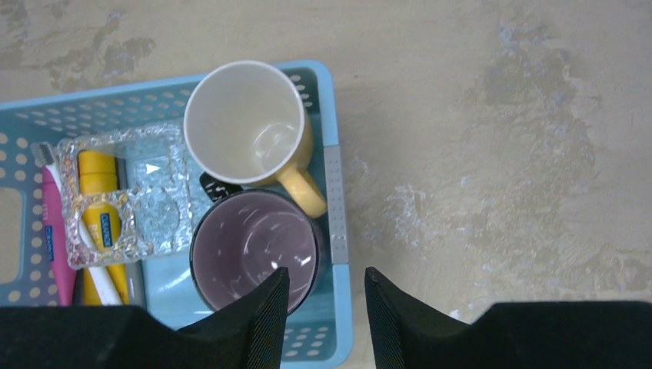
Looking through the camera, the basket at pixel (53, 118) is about 0.284m away.
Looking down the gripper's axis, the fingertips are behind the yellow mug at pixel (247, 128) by 0.158m.
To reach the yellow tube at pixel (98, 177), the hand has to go left.
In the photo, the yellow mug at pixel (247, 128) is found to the left of the gripper.
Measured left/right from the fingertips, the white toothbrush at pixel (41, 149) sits 0.254m to the left.
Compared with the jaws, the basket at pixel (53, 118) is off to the left.
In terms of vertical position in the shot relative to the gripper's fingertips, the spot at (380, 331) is further down.
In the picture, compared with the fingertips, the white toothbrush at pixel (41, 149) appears higher.
